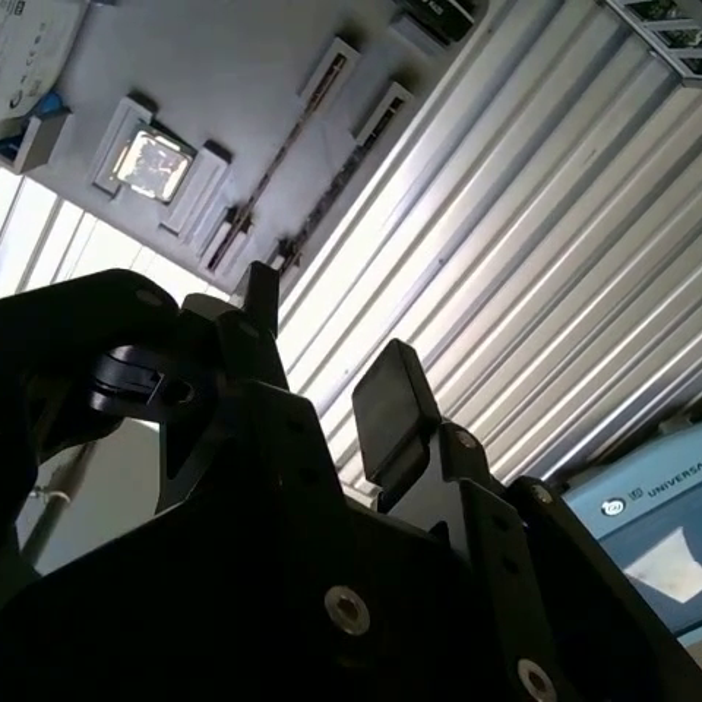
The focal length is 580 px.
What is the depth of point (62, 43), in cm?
28.4
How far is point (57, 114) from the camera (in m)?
0.31
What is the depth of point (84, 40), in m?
0.30
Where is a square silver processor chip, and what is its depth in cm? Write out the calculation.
Pixel: (152, 167)
Opposite edges: (124, 149), (183, 179)
Apparent size = sqrt((183 - 124)^2 + (179 - 149)^2) = 66 px
Actual size: about 3.5 cm
Depth = focal length * actual size / apparent size = 580 * 3.5 / 66 = 30.8 cm
